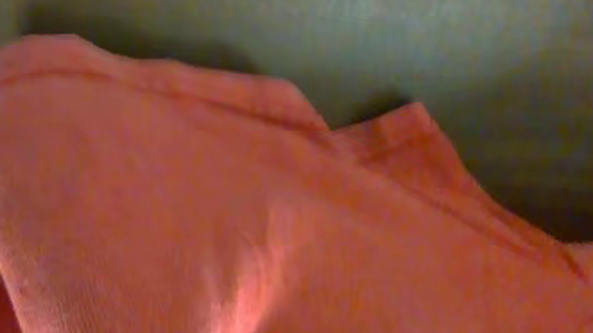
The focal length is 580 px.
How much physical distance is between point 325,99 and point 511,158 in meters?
0.10

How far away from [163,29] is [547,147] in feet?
0.62

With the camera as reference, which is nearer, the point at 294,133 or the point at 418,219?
the point at 294,133

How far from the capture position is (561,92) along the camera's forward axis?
284mm

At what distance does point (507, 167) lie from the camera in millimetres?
286

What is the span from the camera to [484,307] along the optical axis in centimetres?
27.3

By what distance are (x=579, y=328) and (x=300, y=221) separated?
0.498ft

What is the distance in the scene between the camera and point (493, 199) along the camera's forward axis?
28.6 cm

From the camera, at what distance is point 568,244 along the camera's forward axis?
306 millimetres

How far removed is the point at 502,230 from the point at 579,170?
5.4 cm

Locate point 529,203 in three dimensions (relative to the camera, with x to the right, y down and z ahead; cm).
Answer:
(10.9, 1.9, 30.0)

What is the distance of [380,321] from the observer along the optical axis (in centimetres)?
24.6

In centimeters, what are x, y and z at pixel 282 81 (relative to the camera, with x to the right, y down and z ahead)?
(-0.6, -3.1, 22.4)

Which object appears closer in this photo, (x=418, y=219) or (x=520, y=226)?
(x=418, y=219)

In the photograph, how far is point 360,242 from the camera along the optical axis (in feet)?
0.80

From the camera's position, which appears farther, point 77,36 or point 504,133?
point 504,133

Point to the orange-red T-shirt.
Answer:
(301, 296)

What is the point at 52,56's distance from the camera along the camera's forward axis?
6.92 inches
